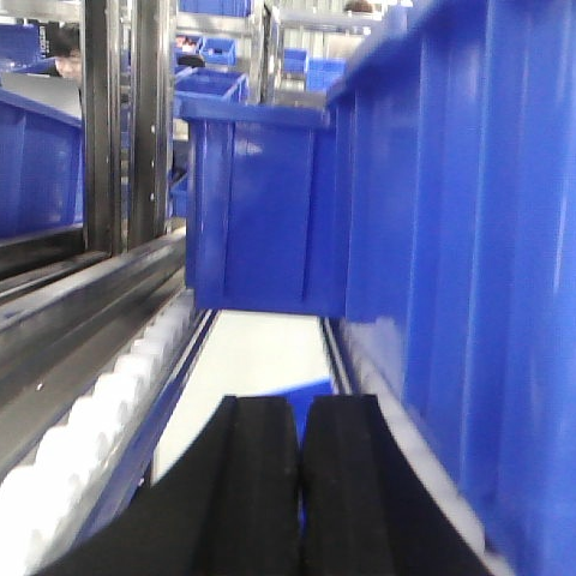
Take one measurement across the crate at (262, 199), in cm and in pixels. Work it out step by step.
Physical size ≈ 17.4 cm
Opposite edges: (260, 106), (266, 311)
Size in the image = √((266 − 260)² + (311 − 106)²) = 205 px
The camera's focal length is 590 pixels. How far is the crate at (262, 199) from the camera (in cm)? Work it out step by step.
Distance = focal length × physical size / size in the image = 590 × 17.4 / 205 = 50.1 cm
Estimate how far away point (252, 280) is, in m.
0.518
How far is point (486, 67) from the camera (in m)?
0.184
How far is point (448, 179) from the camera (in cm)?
23.0
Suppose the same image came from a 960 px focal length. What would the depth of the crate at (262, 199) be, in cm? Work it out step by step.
Distance = focal length × physical size / size in the image = 960 × 17.4 / 205 = 81.5 cm
